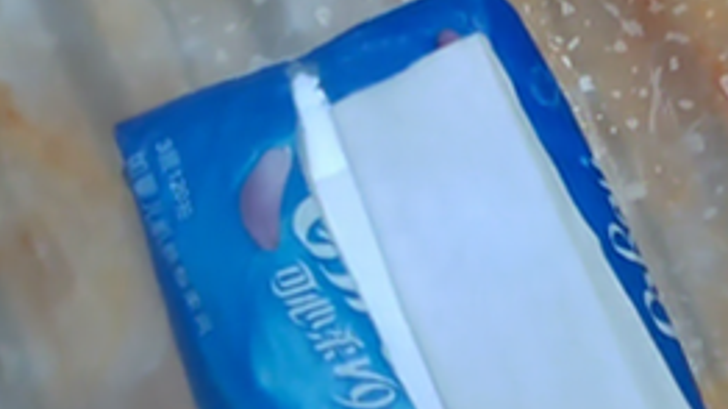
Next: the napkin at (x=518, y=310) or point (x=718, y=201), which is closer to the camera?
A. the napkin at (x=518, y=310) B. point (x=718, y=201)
A
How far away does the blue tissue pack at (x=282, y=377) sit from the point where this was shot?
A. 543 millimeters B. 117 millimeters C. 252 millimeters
C
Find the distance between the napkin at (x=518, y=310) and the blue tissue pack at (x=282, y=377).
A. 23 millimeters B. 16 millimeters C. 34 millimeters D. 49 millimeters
D
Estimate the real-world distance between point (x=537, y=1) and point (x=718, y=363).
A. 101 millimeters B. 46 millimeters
A
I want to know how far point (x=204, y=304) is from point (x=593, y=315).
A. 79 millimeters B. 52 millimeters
A
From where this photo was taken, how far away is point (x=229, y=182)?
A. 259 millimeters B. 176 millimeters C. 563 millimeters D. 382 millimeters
A
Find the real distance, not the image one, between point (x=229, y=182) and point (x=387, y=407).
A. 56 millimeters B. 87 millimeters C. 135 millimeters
A
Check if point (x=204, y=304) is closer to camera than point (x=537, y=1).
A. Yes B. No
A
